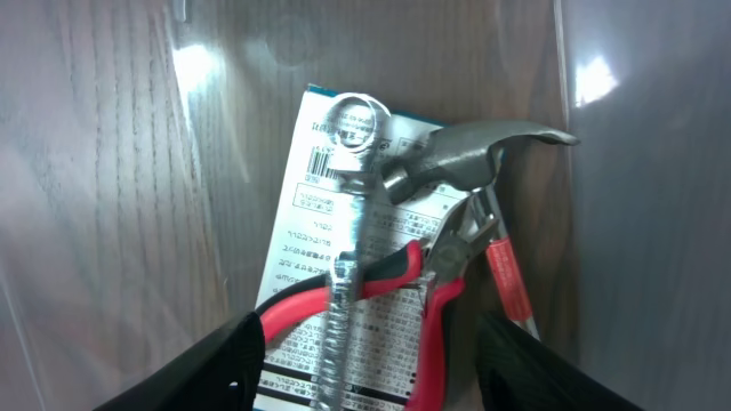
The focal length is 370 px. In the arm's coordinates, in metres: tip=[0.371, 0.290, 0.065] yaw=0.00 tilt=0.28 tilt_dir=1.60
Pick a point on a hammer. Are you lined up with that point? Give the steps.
Hammer: at (455, 160)
Going straight down, the gripper lands at: (363, 288)
Gap right in the picture ≈ 0.031 m
Gap up in the picture ≈ 0.045 m
Picture right, in the arm's axes = (cos(yaw), sin(yaw)) = (cos(0.00), sin(0.00)) = (1.000, 0.000)
Picture up, in the arm's axes = (-sin(yaw), cos(yaw)) = (0.000, 1.000)
Move = gap right × picture right + gap up × picture up = 0.031 × (1.000, 0.000) + 0.045 × (0.000, 1.000) = (0.031, 0.045) m
Goal = tip + move = (0.371, 0.290) + (0.031, 0.045) = (0.402, 0.335) m
Length of the move = √(0.031² + 0.045²) = 0.055 m
Lined up (within 0.02 m)? 0.055 ≥ 0.02, so no
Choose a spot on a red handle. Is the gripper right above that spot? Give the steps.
Red handle: at (430, 387)
Going straight down, the gripper lands at: (363, 288)
Gap right in the picture ≈ 0.025 m
Gap up in the picture ≈ -0.041 m
Picture right, in the arm's axes = (cos(yaw), sin(yaw)) = (cos(0.00), sin(0.00)) = (1.000, 0.000)
Picture up, in the arm's axes = (-sin(yaw), cos(yaw)) = (0.000, 1.000)
Move = gap right × picture right + gap up × picture up = 0.025 × (1.000, 0.000) + (-0.041) × (0.000, 1.000) = (0.025, -0.041) m
Goal = tip + move = (0.371, 0.290) + (0.025, -0.041) = (0.396, 0.249) m
Length of the move = √(0.025² + (-0.041)²) = 0.048 m
Lined up (within 0.02 m)? 0.048 ≥ 0.02, so no
